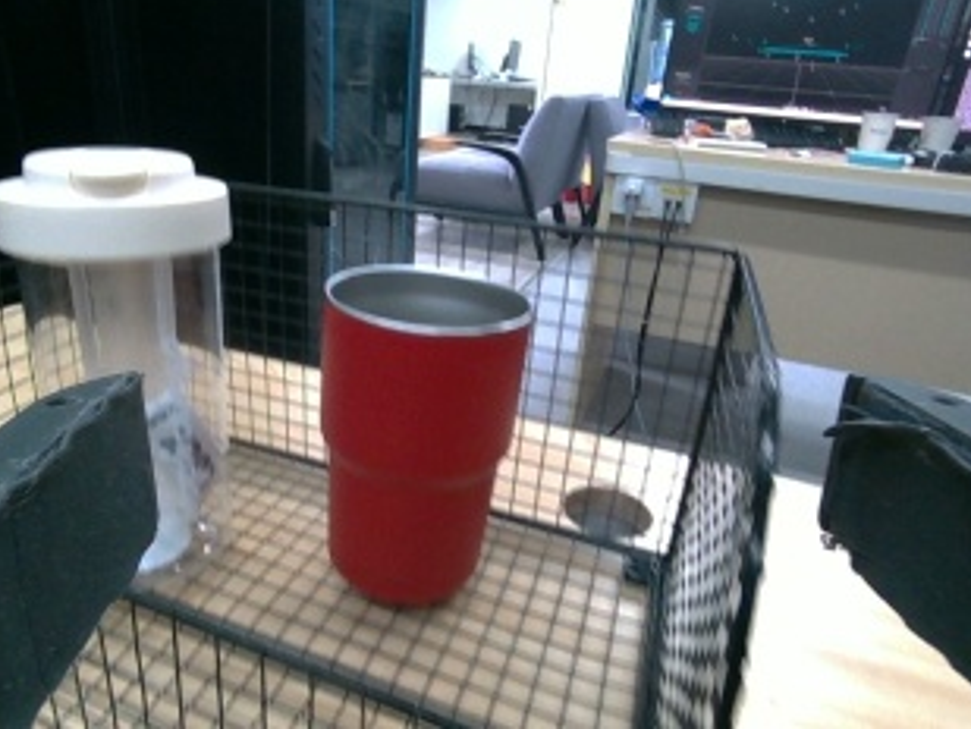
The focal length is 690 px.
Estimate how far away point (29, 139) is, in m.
1.279
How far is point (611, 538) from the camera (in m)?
0.346
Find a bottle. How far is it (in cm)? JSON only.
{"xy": [117, 318], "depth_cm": 24.4}
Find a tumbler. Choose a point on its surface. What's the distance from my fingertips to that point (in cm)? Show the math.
Where the fingertips would meet: at (483, 391), depth ≈ 11.2 cm
Tumbler: at (425, 432), depth ≈ 25.3 cm
Forward = object depth − fingertip depth = 25.3 − 11.2 = 14.1 cm
Right of the fingertips ≈ -1.0 cm
Down from the fingertips ≈ 2.3 cm
Straight-line distance = √(forward² + right² + down²) = √(14.1² + (-1.0)² + 2.3²) = 14.3 cm
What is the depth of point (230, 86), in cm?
134.2
